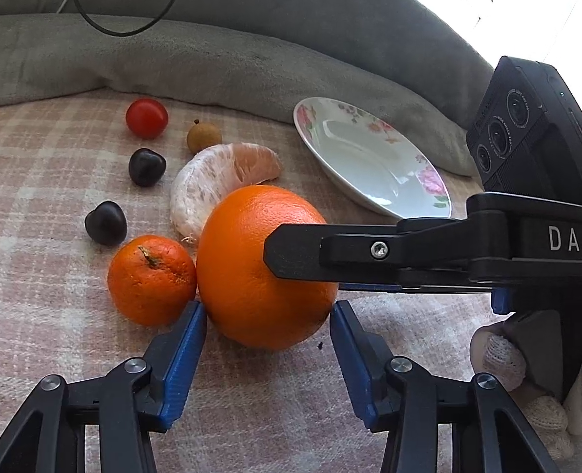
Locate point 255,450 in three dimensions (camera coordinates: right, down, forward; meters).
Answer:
(-0.014, 0.094, 0.107)

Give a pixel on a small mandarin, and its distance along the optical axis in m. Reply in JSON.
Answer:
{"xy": [151, 280], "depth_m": 0.110}

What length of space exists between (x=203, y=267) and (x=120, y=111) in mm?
183

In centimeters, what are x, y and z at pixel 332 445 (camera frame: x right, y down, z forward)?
(2.2, 10.2, 12.0)

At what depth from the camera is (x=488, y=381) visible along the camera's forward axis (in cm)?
6.6

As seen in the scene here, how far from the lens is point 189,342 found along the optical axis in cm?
9.2

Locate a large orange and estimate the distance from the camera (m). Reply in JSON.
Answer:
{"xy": [254, 267], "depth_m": 0.108}

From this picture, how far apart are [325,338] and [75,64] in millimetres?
284

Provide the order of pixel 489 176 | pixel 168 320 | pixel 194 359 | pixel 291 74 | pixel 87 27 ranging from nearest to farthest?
pixel 194 359 → pixel 168 320 → pixel 489 176 → pixel 87 27 → pixel 291 74

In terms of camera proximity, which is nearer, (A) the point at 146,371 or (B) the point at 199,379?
(A) the point at 146,371

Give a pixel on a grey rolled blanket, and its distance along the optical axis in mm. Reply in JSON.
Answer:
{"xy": [177, 51], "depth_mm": 205}

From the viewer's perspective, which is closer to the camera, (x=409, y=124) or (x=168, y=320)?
(x=168, y=320)

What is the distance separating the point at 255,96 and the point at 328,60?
0.325ft

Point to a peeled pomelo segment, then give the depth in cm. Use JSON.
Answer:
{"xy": [215, 184], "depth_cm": 17.8}

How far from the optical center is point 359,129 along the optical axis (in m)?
0.319

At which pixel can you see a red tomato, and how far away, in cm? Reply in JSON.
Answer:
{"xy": [146, 117], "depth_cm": 18.7}

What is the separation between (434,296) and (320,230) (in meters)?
0.176

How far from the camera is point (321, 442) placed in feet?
0.394

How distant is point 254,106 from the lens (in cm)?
27.0

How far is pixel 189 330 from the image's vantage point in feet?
0.312

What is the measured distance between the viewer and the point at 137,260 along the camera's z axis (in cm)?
11.0

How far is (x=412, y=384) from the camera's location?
69 millimetres
